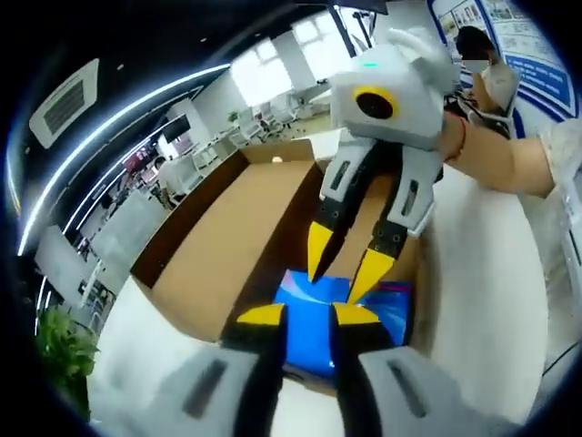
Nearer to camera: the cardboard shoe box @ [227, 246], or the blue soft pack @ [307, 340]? the blue soft pack
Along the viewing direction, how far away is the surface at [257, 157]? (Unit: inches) 13.5 inches
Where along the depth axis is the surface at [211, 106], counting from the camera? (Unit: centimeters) 451.6 centimeters
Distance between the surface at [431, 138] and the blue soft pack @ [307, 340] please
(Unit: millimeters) 180 millimeters
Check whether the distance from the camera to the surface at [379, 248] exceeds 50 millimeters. yes
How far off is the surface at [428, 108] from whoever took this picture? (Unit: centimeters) 7.9 centimeters
